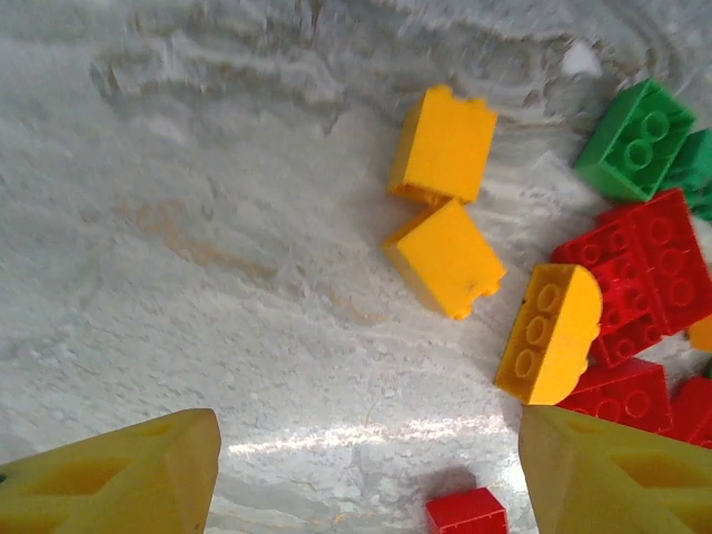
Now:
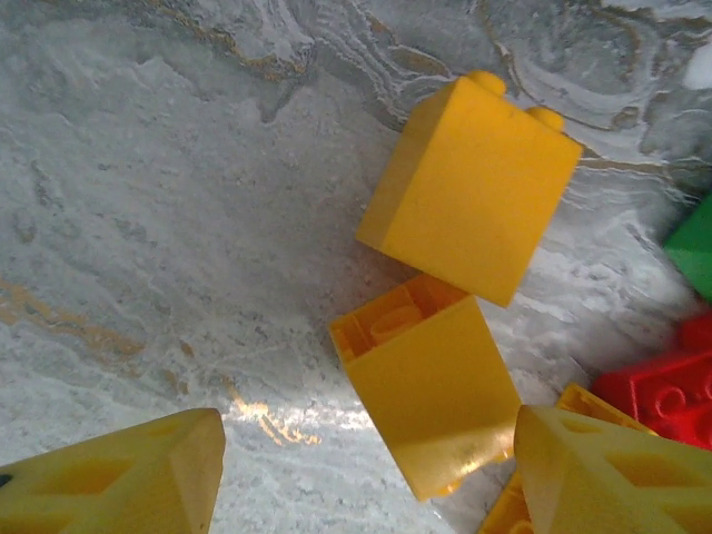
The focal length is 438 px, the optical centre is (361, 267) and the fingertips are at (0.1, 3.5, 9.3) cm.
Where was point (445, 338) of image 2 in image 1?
[446, 223]
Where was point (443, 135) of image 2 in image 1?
[424, 120]
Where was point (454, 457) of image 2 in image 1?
[464, 290]
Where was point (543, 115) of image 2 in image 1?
[475, 102]
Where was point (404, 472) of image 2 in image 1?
[438, 301]
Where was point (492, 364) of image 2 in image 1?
[476, 236]
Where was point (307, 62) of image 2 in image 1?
[343, 99]
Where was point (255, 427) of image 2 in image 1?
[346, 314]
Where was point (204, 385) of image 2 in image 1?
[313, 291]
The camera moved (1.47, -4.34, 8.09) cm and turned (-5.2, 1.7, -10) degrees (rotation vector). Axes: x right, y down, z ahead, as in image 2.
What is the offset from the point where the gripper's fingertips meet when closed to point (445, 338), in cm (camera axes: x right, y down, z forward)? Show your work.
Match in image 1: (446, 223)
Lens distortion: small
With the camera's turn undone = (446, 223) rotated by (5.2, -1.7, 10) degrees = (443, 197)
Disparity in y = 197 − 338 = -141 px
Pixels from centre = 197 − 267 = -70 px
Depth = (focal length × move down − pixels from centre × move ahead) ÷ disparity = (438 × (-4.34) − (-70) × 8.09) ÷ (-141) = (-1900.92 − (-566.3)) ÷ (-141) = -1334.62 ÷ (-141) = 9.5 cm
Right of the camera = (x − centre x) × depth ÷ focal length = (445 − 361) × 9.5 ÷ 438 = 1.8 cm
Down from the camera = (y − centre y) × depth ÷ focal length = (338 − 267) × 9.5 ÷ 438 = 1.5 cm
From the fingertips = (right, down, depth) − fingertips = (1.8, 1.5, 9.5) − (0.1, 3.5, 9.3) = (1.7, -2.0, 0.2) cm
Would closing now pinch that exact spot? maybe
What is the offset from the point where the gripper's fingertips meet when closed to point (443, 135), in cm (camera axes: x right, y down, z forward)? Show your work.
Match in image 1: (424, 120)
Lens distortion: small
With the camera's turn undone = (424, 120) rotated by (5.2, -1.7, 10) degrees = (442, 88)
Disparity in y = 88 − 135 = -47 px
Pixels from centre = 88 − 267 = -179 px
Depth = (focal length × move down − pixels from centre × move ahead) ÷ disparity = (438 × (-4.34) − (-179) × 8.09) ÷ (-47) = (-1900.92 − (-1448.11)) ÷ (-47) = -452.81 ÷ (-47) = 9.6 cm
Right of the camera = (x − centre x) × depth ÷ focal length = (443 − 361) × 9.6 ÷ 438 = 1.8 cm
Down from the camera = (y − centre y) × depth ÷ focal length = (135 − 267) × 9.6 ÷ 438 = -2.9 cm
From the fingertips = (right, down, depth) − fingertips = (1.8, -2.9, 9.6) − (0.1, 3.5, 9.3) = (1.7, -6.4, 0.3) cm
Would closing now pinch that exact spot? no
